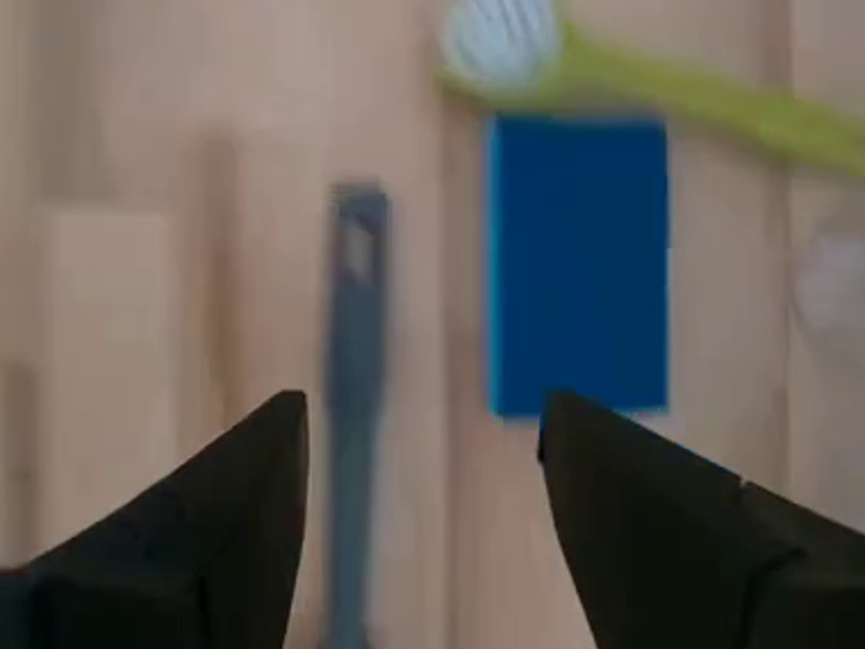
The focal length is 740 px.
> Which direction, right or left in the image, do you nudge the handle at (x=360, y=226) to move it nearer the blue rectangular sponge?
right
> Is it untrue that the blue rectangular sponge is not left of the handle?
no
